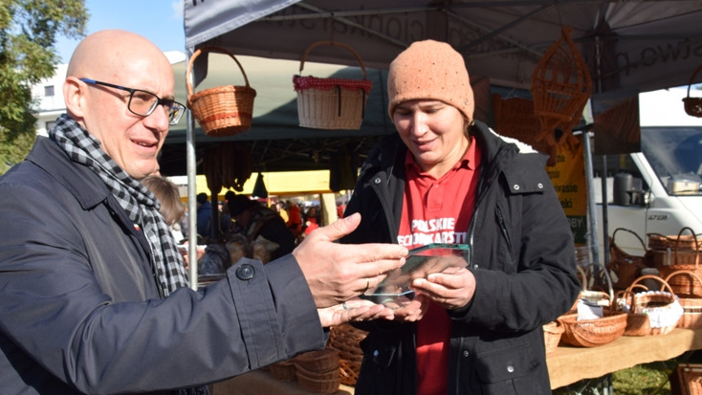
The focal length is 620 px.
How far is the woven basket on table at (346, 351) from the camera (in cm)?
294.9
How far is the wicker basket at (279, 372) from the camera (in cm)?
304.9
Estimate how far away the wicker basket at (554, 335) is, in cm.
335.0
